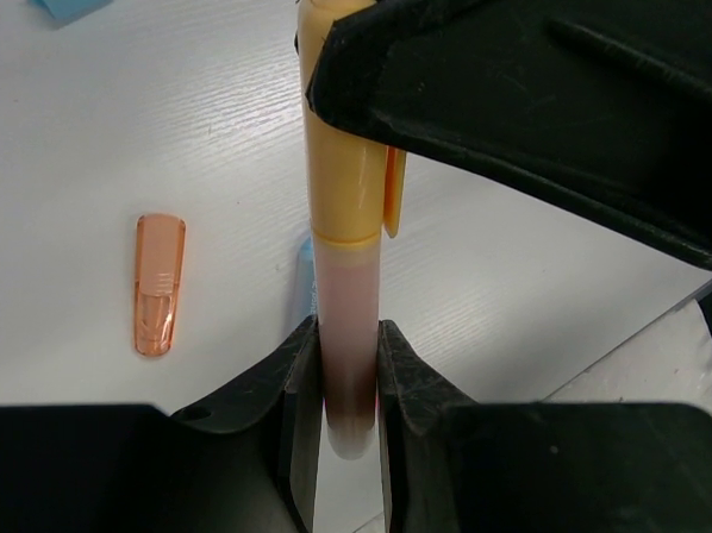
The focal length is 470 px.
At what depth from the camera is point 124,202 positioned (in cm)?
27.9

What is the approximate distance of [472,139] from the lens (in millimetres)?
73

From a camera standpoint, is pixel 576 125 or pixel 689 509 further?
pixel 576 125

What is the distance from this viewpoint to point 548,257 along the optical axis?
37.4cm

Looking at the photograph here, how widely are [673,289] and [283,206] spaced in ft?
1.190

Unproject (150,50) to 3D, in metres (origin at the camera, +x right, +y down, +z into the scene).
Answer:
(-0.125, -0.131, 0.287)

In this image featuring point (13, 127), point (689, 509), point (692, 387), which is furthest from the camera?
point (692, 387)

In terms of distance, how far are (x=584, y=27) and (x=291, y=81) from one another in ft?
0.901

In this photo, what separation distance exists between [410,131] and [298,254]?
0.792 feet

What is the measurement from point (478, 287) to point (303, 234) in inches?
5.49

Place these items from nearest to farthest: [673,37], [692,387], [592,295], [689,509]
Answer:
[689,509], [673,37], [592,295], [692,387]

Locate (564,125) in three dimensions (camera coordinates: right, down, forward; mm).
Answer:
(33, -22, 73)

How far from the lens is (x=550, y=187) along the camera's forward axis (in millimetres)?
78

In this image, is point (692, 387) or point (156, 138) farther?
point (692, 387)

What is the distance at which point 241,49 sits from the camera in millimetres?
304

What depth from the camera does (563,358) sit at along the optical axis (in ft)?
1.235

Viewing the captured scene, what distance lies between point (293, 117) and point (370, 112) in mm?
258

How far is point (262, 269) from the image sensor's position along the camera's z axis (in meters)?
0.303

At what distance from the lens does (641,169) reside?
7.7 centimetres

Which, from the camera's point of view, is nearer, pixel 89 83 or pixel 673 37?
pixel 673 37

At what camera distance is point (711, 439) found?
0.112 feet

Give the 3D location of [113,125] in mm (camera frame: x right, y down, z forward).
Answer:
(-143, -83, 279)

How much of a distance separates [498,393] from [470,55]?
1.083 ft
